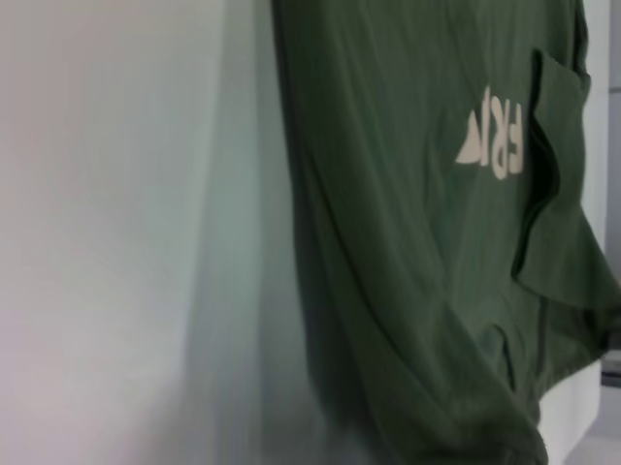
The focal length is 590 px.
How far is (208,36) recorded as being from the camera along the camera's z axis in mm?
166

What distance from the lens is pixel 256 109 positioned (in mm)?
184

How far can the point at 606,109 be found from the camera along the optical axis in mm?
817

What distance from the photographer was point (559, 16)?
47.0 cm

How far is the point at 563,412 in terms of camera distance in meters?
0.554

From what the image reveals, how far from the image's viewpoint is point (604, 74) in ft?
2.618

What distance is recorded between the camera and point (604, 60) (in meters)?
0.796
